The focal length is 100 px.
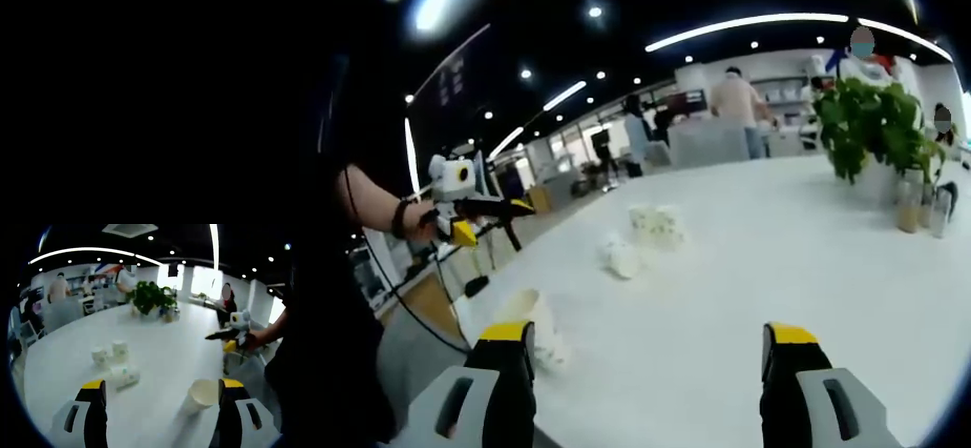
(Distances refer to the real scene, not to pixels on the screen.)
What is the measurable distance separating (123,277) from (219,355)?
147.0 centimetres

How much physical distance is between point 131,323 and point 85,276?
15.875 ft

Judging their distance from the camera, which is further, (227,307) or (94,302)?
(227,307)

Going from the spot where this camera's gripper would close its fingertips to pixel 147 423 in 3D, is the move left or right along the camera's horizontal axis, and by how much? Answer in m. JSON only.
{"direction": "left", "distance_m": 0.028}

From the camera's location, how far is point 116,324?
67.2 cm

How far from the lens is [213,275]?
12.275 feet

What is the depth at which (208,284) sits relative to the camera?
4.05 m

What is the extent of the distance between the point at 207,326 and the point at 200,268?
195.34 inches

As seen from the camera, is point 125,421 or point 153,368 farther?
point 153,368

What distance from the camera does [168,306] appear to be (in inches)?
28.66

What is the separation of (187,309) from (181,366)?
1077mm

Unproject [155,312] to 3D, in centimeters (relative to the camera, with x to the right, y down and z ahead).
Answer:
(-3.4, -20.7, 76.5)

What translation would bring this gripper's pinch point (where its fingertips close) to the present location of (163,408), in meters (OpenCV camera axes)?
(0.012, 0.140, 0.096)

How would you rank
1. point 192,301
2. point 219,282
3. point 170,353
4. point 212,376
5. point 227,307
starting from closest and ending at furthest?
point 212,376, point 170,353, point 227,307, point 192,301, point 219,282

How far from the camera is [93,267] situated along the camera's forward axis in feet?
9.98

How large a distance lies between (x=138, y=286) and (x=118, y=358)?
574 millimetres

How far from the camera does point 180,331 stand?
0.65 metres

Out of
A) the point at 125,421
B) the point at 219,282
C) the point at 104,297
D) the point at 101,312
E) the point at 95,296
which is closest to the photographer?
the point at 125,421

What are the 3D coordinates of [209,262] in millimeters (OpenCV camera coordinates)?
(2254, -3507, 3114)

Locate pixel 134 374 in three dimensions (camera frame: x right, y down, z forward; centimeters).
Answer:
(-7.5, 10.3, 26.6)

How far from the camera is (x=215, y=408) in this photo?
21.1 cm

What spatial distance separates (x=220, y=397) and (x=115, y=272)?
5.95m

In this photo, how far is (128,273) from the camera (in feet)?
3.93

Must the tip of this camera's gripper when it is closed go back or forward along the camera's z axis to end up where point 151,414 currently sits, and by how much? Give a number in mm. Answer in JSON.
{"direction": "forward", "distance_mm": 79}

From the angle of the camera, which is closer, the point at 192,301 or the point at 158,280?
the point at 192,301

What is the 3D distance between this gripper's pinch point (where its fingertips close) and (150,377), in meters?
0.21

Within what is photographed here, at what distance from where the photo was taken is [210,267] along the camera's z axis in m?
3.61
